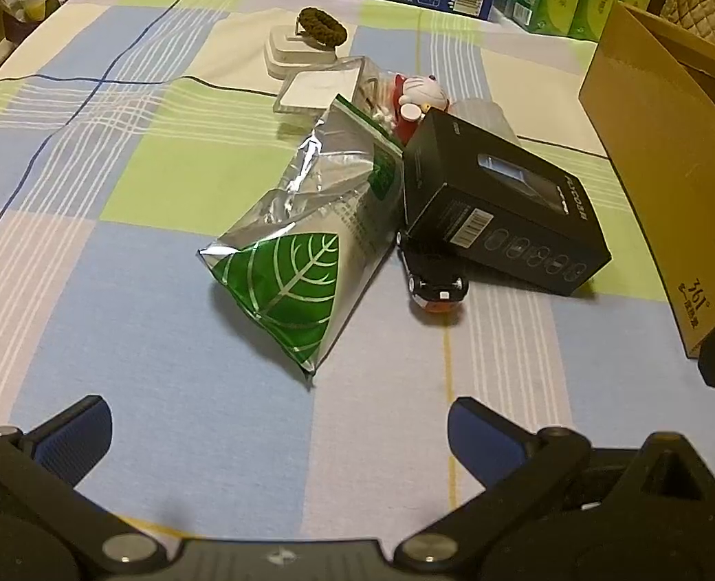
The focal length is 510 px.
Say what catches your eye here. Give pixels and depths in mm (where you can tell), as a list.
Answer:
- cat figurine [415,100]
- black shaver box [501,206]: 268 mm
- open cardboard box [707,199]: 297 mm
- green leaf [295,282]: 251 mm
- small black toy car [436,289]: 277 mm

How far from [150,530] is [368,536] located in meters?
0.096

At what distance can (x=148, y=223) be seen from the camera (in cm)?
29.7

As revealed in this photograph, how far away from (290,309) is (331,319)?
0.075ft

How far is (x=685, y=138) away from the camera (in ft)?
1.055

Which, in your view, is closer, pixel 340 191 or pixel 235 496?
pixel 235 496

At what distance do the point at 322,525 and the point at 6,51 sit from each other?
1.322 m

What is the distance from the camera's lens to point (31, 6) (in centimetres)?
83.8

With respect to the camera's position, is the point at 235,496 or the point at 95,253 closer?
the point at 235,496

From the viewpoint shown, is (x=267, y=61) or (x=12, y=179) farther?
(x=267, y=61)

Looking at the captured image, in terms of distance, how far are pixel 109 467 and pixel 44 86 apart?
35.5cm

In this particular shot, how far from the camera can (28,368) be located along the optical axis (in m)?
0.222

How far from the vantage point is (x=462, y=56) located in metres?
0.515

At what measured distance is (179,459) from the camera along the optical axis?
0.704 feet

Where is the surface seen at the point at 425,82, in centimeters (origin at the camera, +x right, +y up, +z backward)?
(5.7, 16.2, -38.1)

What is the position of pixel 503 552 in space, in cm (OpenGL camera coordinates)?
(2.0, -3.4, -6.0)

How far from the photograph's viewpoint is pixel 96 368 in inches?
9.12

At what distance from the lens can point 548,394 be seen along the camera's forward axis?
0.273 meters
